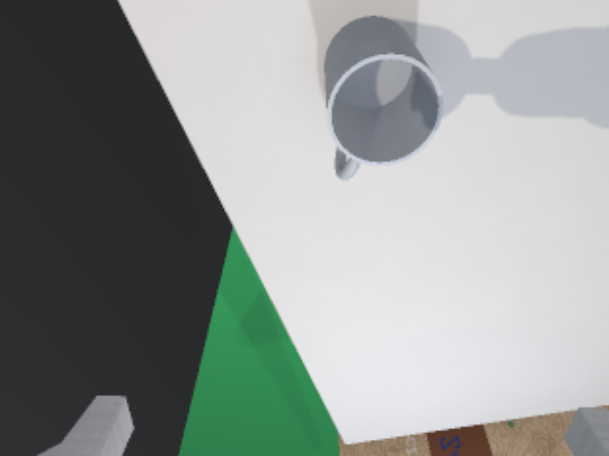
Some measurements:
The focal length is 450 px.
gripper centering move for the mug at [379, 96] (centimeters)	4.6 to the right / 0.9 up
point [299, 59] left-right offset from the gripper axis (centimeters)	2.4 to the left
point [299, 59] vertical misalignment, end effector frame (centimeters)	4.0 up
